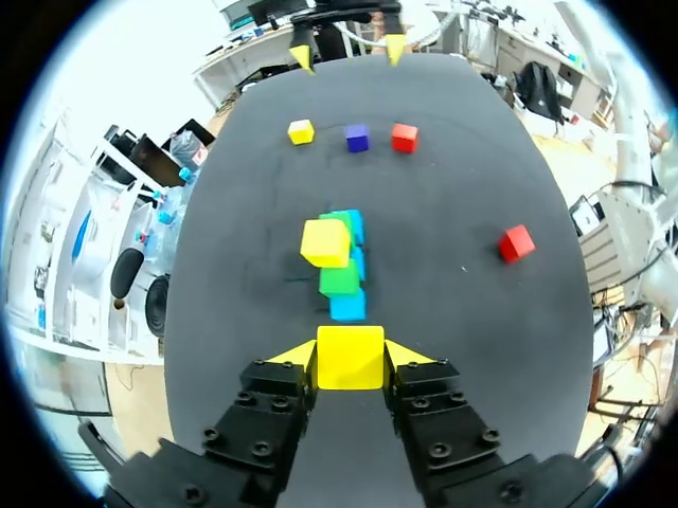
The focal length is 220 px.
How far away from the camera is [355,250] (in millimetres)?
225

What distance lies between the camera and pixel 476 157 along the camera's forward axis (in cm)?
27.3

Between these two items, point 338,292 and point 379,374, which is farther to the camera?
point 338,292

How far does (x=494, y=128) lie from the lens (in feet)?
0.944

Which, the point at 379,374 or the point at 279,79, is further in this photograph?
the point at 279,79

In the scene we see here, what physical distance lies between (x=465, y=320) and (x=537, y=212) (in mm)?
196

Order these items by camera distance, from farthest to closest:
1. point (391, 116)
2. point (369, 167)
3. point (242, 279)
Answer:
point (391, 116), point (369, 167), point (242, 279)

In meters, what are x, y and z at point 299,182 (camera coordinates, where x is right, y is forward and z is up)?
(-0.074, 0.310, 0.113)

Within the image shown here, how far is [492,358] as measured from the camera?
0.189 meters

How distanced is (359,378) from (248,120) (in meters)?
0.559

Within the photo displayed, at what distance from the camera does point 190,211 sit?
0.350m

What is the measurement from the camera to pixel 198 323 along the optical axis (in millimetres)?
267

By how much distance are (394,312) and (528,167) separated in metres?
0.318

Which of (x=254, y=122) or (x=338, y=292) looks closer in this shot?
(x=338, y=292)

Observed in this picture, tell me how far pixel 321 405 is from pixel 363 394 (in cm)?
5.0

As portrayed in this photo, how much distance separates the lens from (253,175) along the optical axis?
33.8cm

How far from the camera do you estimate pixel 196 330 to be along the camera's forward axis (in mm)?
264

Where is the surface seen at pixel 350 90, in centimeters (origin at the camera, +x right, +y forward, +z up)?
(0.1, 38.0, 36.2)

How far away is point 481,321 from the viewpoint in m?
0.206

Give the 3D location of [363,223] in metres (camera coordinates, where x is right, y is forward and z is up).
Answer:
(0.017, 0.268, 0.043)

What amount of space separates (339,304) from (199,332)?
0.228 m

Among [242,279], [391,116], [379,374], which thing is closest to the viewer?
[379,374]

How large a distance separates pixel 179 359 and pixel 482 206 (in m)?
0.501
